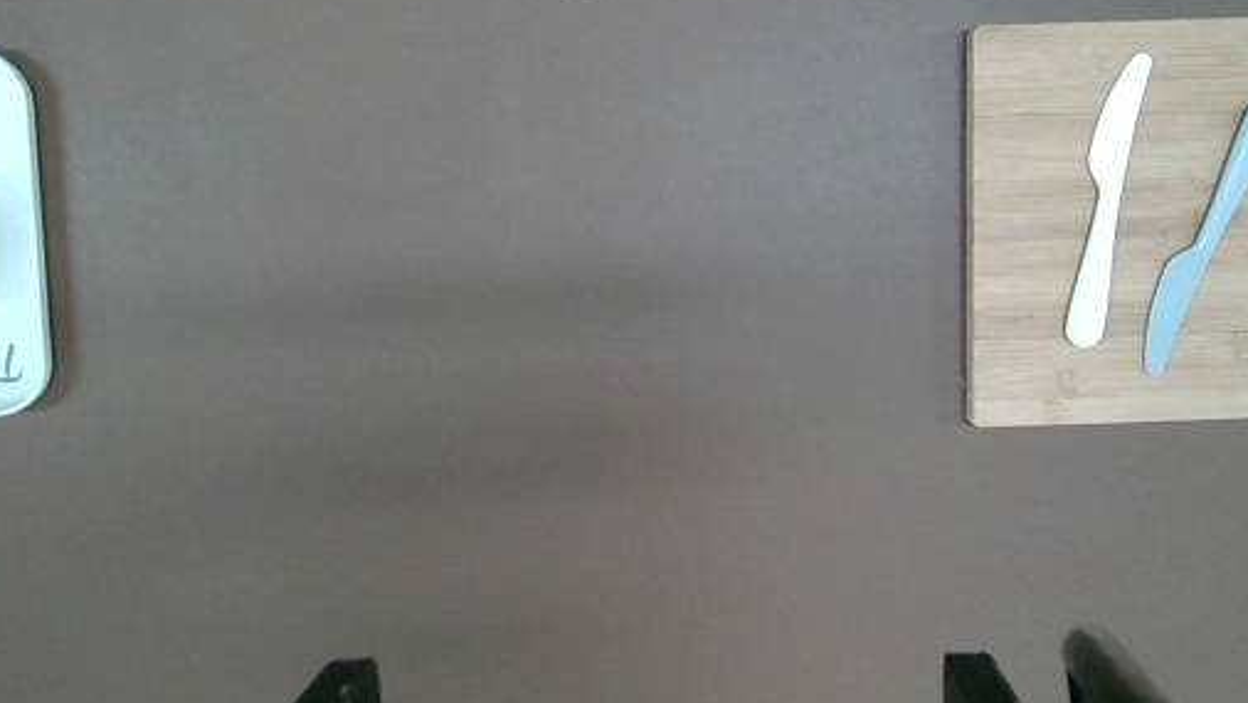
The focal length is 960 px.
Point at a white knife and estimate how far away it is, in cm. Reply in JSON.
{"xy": [1116, 127], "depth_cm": 55.6}
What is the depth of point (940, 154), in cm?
57.2
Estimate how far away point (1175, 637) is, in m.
0.614
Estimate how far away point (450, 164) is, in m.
0.570
